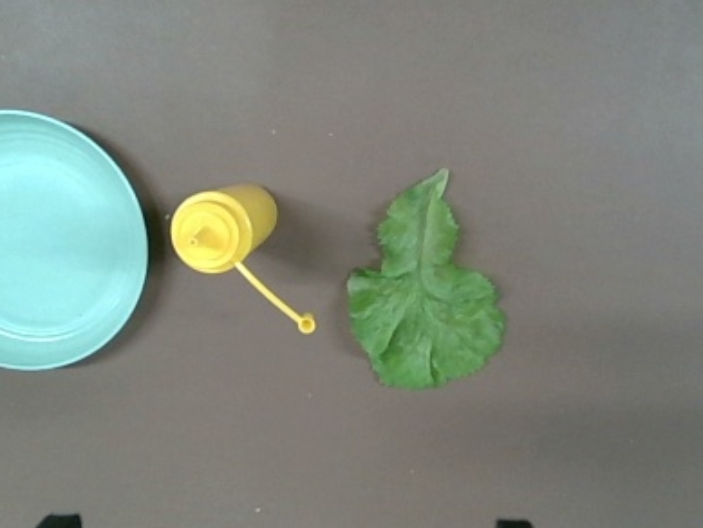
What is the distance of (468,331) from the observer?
54.9cm

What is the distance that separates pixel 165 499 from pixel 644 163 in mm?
472

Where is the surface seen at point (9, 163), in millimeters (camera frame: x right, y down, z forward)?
(-262, -77, 532)

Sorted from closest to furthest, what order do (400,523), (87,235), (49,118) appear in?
(49,118) → (87,235) → (400,523)

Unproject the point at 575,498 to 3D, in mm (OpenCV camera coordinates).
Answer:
(186, 195, 578)

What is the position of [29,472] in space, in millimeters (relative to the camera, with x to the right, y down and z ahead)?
(-273, 177, 583)

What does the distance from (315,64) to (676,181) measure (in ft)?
0.942

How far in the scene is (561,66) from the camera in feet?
1.707

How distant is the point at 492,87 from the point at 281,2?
168mm

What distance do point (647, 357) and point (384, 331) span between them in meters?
0.212

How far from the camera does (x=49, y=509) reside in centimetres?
58.9

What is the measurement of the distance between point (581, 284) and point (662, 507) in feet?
0.672

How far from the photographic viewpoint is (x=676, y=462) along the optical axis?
0.571 m

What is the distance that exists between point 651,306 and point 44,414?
1.641ft

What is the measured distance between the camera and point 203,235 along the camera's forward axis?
0.393 m

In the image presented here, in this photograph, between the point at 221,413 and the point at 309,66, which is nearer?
the point at 309,66

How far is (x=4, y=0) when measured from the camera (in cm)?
51.9

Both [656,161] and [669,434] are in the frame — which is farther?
[669,434]

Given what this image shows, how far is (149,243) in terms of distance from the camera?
547 millimetres

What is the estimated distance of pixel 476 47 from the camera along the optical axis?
51.9cm

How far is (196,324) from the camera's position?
55.9 cm

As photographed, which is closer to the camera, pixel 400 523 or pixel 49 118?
pixel 49 118

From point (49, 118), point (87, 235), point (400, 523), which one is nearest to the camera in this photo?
point (49, 118)
